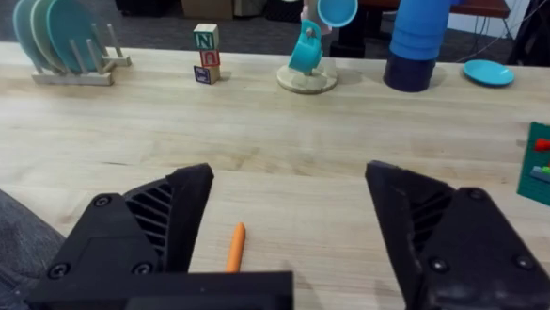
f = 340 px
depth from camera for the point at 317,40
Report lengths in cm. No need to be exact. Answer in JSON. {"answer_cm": 49}
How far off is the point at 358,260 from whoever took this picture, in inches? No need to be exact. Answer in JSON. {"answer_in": 12}
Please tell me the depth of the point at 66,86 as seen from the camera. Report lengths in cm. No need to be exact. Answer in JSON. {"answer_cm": 56}
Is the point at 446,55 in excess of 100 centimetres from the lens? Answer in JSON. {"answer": true}
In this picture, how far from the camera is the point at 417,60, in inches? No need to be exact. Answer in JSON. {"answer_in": 20}
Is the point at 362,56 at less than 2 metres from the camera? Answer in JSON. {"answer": true}
